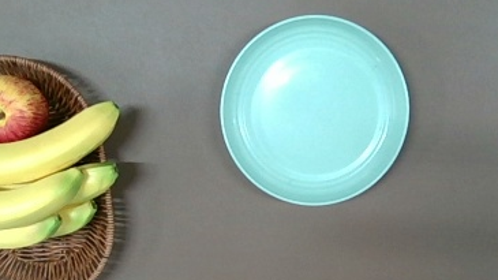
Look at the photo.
> For the mint-green plate near (315, 92), the stationary target, which direction must the wicker basket near (47, 272) be moved horizontally in the image?
right
> Hey, can you tell me if the mint-green plate near (315, 92) is narrower than 30 centimetres? Write 1 for yes and 0 for no.
1
> vertically in the picture, does the wicker basket near (47, 272) go down or up to reach the mint-green plate near (315, 92)?
up
